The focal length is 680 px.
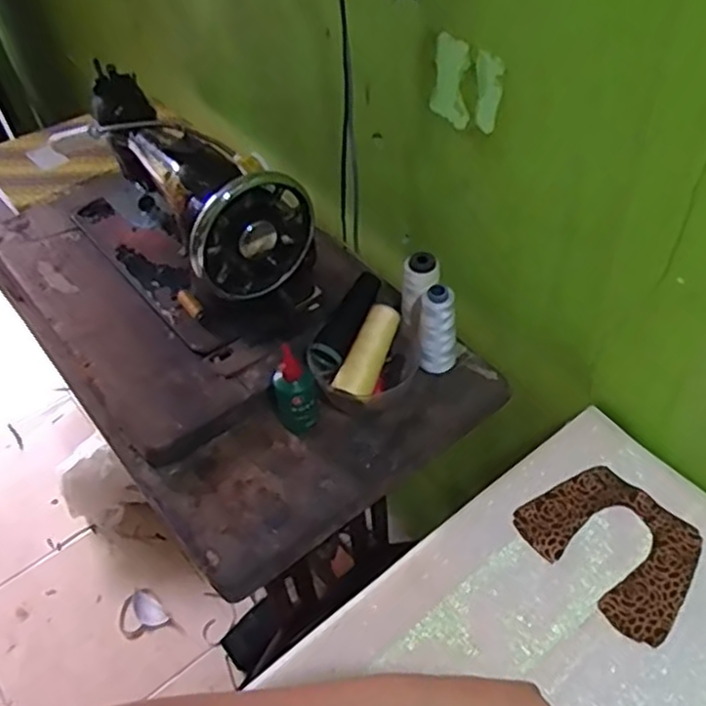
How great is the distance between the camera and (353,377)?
74.0 centimetres

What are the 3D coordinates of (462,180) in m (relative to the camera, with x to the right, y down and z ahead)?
(0.121, -0.189, 0.754)

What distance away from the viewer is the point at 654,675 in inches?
21.76

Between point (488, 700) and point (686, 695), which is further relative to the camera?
point (686, 695)

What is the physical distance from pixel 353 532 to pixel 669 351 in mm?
759

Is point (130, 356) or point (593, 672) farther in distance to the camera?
point (130, 356)

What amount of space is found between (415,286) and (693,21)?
1.250ft

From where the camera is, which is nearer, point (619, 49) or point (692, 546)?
point (619, 49)

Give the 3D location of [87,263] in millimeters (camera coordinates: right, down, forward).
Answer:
(-351, -118, 942)

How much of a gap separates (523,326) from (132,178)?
57.4 cm

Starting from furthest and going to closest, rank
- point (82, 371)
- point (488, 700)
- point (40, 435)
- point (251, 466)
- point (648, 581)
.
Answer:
point (40, 435), point (82, 371), point (251, 466), point (648, 581), point (488, 700)

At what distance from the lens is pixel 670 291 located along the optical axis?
0.58m

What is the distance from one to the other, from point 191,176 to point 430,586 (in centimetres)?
48.7

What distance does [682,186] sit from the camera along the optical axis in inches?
20.92

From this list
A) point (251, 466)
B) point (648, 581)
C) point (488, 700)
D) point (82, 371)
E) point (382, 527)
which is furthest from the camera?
point (382, 527)

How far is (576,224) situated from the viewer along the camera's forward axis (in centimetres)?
63.7

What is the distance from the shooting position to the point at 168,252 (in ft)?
3.06

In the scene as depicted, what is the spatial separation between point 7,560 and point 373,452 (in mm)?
1116

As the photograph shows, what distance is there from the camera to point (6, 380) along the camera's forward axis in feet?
6.00

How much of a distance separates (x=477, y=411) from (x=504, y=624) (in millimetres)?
247

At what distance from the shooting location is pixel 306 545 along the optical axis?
682 millimetres

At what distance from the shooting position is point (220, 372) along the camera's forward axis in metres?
0.81

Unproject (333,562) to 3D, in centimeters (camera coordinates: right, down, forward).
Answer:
(-3.4, 37.9, 122.4)
